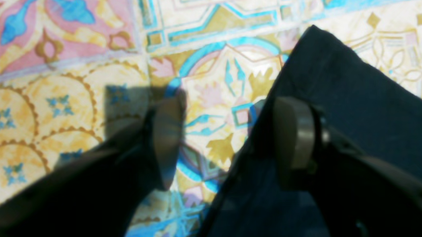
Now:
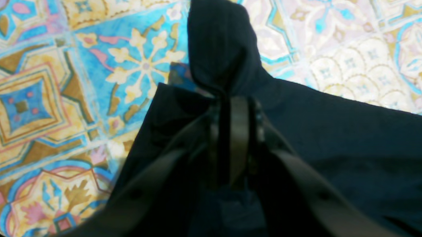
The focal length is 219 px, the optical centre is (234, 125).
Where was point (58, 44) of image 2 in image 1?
out of view
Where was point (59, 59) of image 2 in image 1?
out of view
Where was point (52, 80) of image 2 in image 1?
out of view
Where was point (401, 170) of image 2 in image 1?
out of view
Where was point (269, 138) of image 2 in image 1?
on the gripper
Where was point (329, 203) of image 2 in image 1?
on the gripper
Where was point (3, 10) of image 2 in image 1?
out of view
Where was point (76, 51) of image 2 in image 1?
out of view
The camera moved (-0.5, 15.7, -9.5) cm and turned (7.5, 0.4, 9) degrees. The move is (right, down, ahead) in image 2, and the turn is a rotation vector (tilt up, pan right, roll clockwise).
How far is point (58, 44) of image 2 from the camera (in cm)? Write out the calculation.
Match in image 1: out of view, so can't triangulate
Depth by eye ≈ 16.6 cm
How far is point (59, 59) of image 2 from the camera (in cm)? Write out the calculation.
Match in image 1: out of view, so can't triangulate
Depth by eye ≈ 16.5 cm
